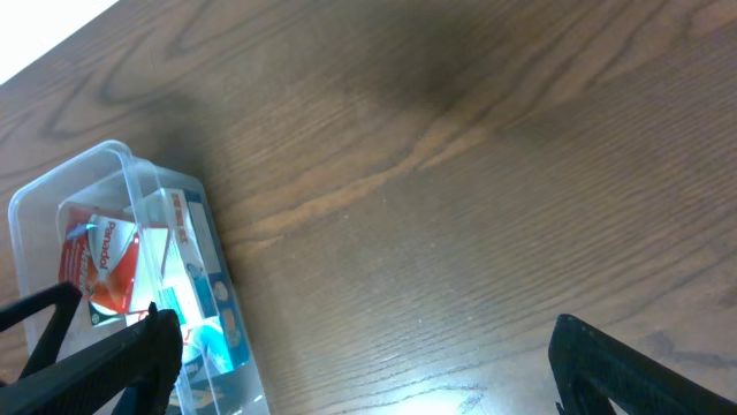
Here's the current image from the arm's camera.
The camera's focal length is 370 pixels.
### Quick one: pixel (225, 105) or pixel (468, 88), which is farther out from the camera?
pixel (225, 105)

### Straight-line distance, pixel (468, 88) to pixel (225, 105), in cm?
23.9

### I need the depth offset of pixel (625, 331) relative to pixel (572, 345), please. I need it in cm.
18.1

